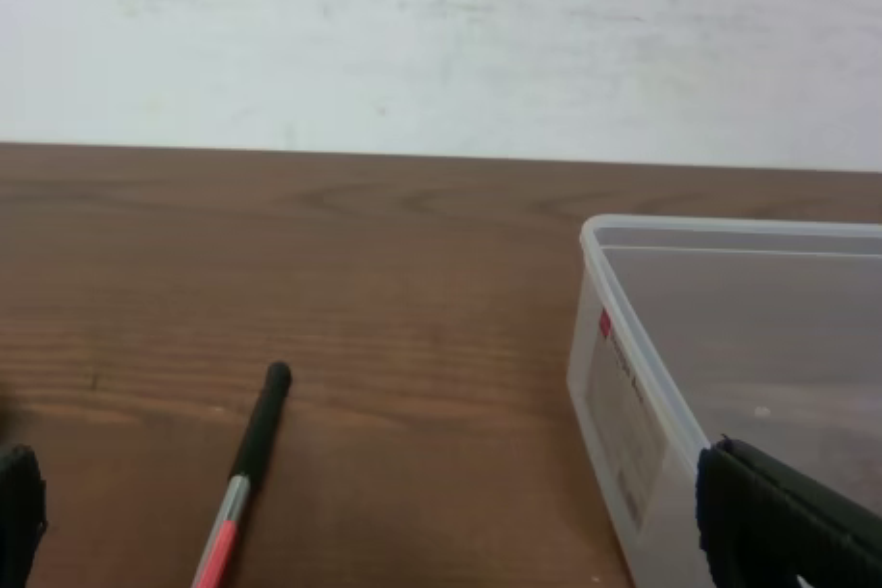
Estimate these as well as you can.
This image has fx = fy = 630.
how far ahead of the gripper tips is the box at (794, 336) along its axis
The box at (794, 336) is 9.2 inches ahead.
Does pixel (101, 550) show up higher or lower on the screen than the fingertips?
Pixel (101, 550) is lower in the photo.
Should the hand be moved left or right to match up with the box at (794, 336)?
Right.
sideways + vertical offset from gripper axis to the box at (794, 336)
Shift 9.3 inches right and 5.2 inches down.
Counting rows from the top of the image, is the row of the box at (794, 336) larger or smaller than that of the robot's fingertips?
The row number is smaller for the box at (794, 336).
